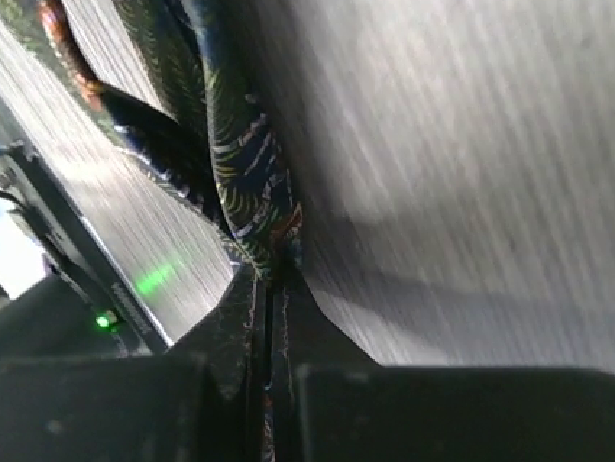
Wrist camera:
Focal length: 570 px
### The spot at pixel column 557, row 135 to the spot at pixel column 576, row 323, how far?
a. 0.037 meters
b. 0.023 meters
a.

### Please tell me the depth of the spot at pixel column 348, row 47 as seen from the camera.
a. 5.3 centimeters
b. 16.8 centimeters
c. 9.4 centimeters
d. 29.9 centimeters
c.

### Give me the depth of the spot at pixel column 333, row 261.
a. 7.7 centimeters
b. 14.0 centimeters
b.

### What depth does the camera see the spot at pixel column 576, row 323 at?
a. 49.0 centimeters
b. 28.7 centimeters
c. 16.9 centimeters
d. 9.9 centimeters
d.

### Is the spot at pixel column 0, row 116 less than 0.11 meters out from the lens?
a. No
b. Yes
a.

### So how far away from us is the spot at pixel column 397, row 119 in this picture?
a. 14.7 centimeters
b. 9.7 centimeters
b.

